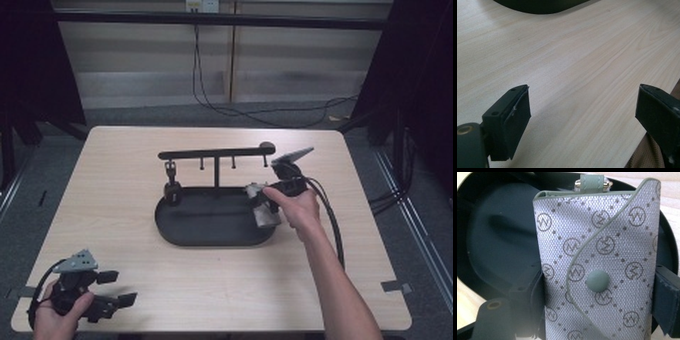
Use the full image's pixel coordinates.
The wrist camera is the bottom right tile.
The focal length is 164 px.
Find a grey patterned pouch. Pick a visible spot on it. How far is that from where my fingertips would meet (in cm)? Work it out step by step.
Where the fingertips would meet: at (592, 271), depth ≈ 11.2 cm
Grey patterned pouch: at (597, 273), depth ≈ 7.4 cm
Forward = object depth - fingertip depth = 7.4 - 11.2 = -3.8 cm
Right of the fingertips ≈ -0.1 cm
Down from the fingertips ≈ -0.1 cm
Distance = sqrt(forward^2 + right^2 + down^2) = sqrt((-3.8)^2 + (-0.1)^2 + (-0.1)^2) = 3.8 cm
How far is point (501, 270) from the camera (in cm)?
22.0
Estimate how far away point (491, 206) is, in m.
0.23
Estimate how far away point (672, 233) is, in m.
0.11
